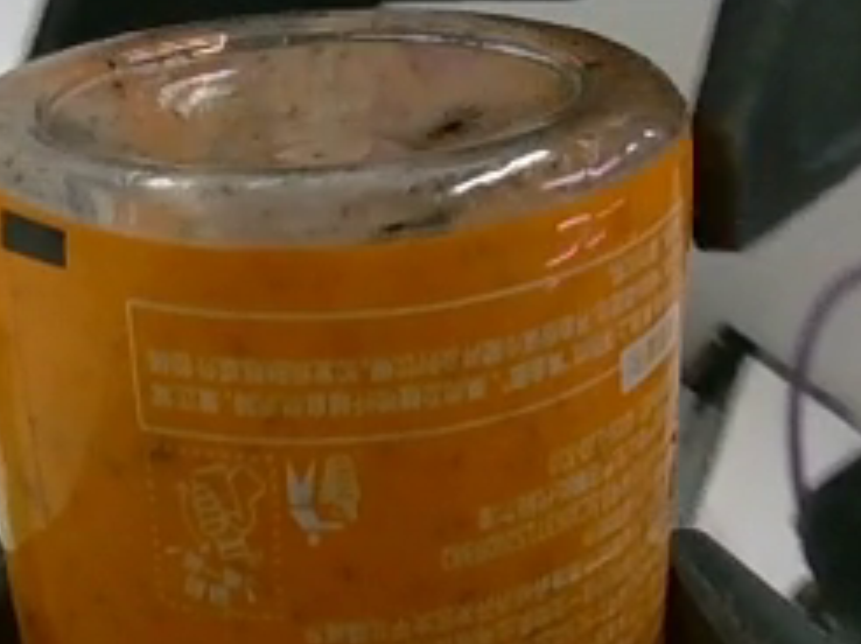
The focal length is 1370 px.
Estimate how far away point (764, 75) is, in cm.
11.4
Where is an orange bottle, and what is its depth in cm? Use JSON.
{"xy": [316, 288], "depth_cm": 8.5}
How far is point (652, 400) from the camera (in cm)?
10.4
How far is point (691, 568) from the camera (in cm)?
12.8
